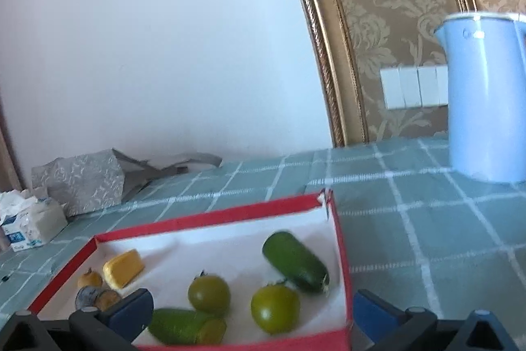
Prompt: Tell me how wide the green tomato at (274, 304) is. Roughly is fine.
Response: 3 centimeters.

Prompt: Work out which of the grey patterned bag and the blue kettle is closer to the camera.
Response: The blue kettle.

Prompt: Need depth of the green tomato at (274, 304) from the camera. Roughly is fine.
Response: 20 centimeters.

